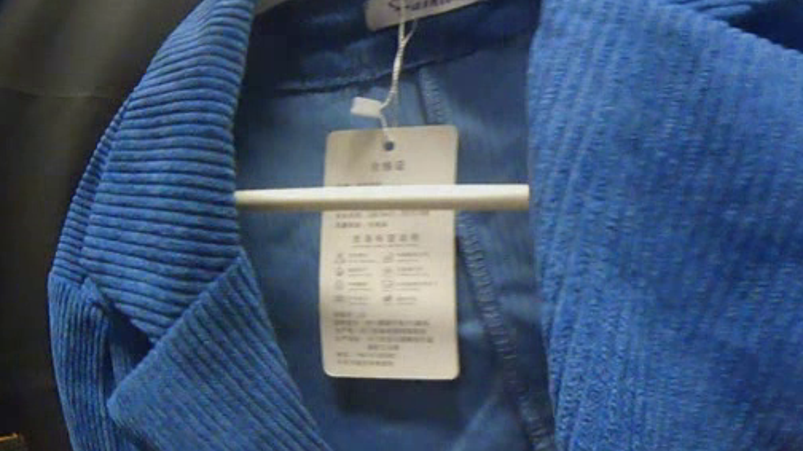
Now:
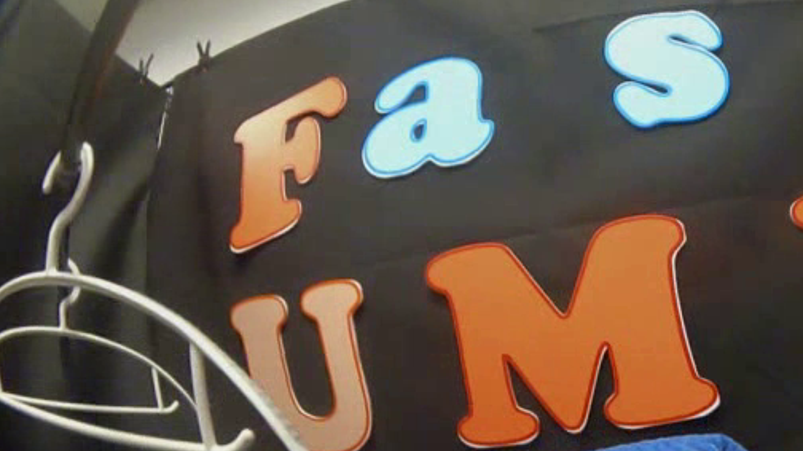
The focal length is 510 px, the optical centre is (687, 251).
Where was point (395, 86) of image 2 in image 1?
out of view
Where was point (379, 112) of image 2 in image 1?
out of view
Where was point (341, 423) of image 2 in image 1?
hidden
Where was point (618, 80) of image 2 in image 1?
out of view
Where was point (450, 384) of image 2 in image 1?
hidden
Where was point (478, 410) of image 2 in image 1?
out of view
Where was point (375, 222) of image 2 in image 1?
hidden
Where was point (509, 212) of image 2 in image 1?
out of view
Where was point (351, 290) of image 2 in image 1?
hidden
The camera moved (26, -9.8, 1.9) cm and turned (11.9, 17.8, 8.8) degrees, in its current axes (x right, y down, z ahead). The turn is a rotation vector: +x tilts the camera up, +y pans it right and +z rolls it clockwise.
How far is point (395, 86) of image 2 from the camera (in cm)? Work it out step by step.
Match in image 1: out of view, so can't triangulate
Estimated depth ~ 75.7 cm
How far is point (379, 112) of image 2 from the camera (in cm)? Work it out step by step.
Match in image 1: out of view, so can't triangulate
Estimated depth ~ 74.3 cm
